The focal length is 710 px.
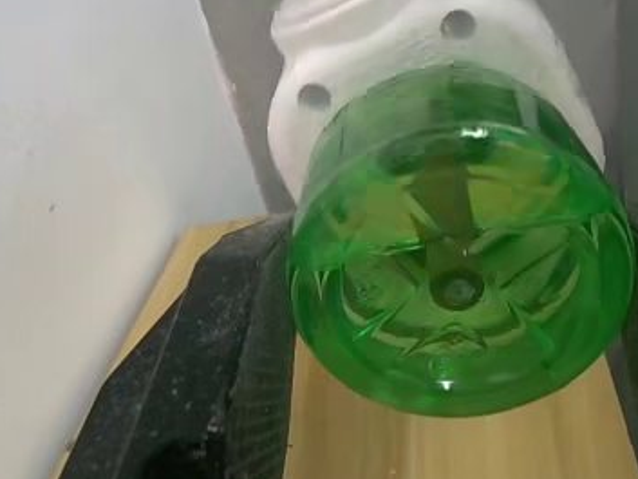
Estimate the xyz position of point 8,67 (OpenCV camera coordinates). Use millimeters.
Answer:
(-196, -110, 466)

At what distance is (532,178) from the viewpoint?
81 millimetres

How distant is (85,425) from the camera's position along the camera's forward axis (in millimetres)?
67

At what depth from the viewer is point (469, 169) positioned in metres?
0.082

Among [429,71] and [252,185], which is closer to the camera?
[429,71]

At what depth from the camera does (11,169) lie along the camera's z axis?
459 millimetres

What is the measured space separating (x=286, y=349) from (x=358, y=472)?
0.271 m

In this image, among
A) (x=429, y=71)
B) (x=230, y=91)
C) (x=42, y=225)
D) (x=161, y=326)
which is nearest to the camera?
(x=161, y=326)

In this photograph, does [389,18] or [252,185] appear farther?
[252,185]

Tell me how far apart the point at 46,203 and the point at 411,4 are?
42.4cm

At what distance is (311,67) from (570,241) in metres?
0.053

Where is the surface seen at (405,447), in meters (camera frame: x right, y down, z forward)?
(0.041, 0.098, 0.345)

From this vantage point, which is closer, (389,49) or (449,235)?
(449,235)

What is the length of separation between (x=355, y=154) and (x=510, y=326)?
30mm

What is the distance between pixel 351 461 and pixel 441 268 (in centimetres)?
27.8

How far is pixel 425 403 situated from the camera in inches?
3.81

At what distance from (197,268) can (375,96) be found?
37mm

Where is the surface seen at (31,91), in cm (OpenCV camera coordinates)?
(-18.9, -9.9, 48.5)

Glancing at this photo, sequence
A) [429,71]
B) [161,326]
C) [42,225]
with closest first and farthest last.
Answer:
[161,326] → [429,71] → [42,225]

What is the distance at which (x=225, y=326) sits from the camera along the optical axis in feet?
0.234

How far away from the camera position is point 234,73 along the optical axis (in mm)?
751

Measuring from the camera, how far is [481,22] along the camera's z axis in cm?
10.6

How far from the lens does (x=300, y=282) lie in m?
0.089
